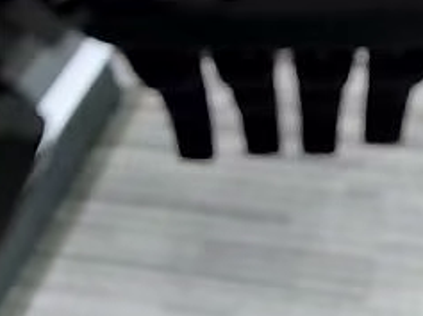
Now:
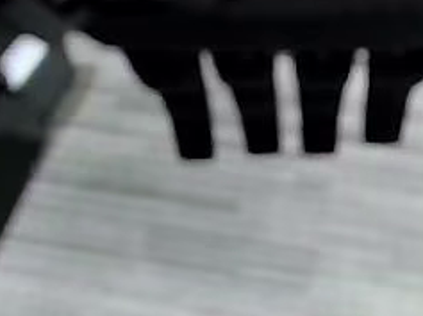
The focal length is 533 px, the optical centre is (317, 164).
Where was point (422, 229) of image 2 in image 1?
out of view
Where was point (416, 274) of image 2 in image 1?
out of view
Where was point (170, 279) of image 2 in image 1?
[228, 293]
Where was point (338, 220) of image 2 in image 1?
[393, 227]
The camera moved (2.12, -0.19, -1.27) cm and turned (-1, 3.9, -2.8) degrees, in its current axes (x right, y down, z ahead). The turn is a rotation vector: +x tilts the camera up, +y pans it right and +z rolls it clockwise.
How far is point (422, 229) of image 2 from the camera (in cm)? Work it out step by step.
Match in image 1: out of view, so can't triangulate
Depth by eye ≈ 73.3 cm
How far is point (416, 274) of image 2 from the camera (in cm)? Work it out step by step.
Match in image 1: out of view, so can't triangulate
Depth by eye ≈ 68.9 cm
